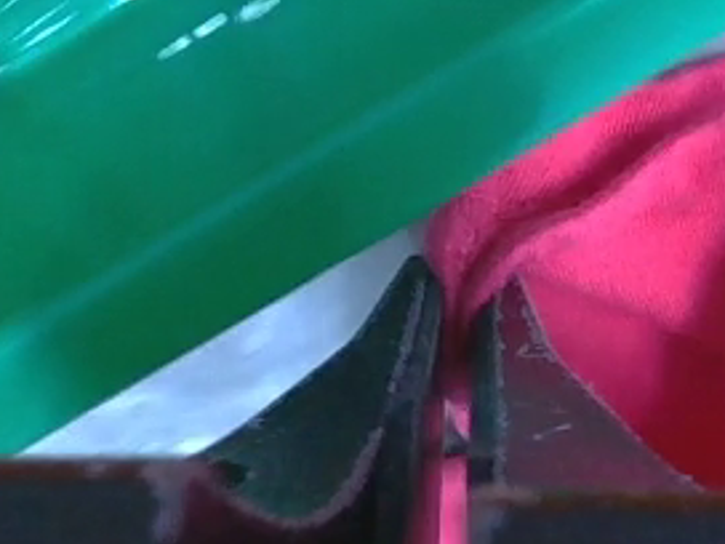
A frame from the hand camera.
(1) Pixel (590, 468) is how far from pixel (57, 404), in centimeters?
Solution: That's roughly 4.8cm.
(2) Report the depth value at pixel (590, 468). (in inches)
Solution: About 3.1in.
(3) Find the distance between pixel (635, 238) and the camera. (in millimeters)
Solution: Depth: 158mm.
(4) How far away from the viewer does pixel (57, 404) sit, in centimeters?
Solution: I'd estimate 9.8cm.
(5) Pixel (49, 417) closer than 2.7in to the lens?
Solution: no
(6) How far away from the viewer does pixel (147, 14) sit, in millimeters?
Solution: Roughly 137mm.
